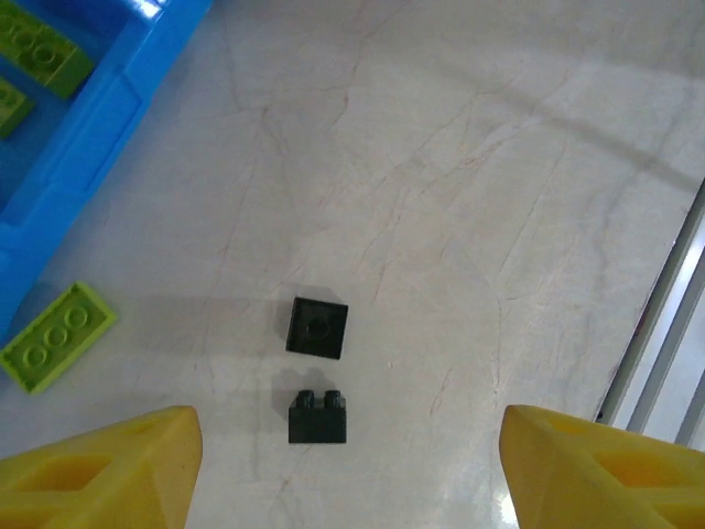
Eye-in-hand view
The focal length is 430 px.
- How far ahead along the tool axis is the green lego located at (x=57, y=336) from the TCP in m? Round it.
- Roughly 0.15 m.
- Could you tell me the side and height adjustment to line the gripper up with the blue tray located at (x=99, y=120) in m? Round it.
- Jog 0.14 m to the left and 0.04 m up.
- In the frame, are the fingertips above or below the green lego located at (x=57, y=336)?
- In the frame, the fingertips are below the green lego located at (x=57, y=336).
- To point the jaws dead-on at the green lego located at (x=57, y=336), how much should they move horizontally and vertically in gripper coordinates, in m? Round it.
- To line the gripper up with the green lego located at (x=57, y=336) in its own frame, it should move 0.17 m to the left and 0.08 m down.
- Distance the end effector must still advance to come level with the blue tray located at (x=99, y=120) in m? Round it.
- 0.18 m.
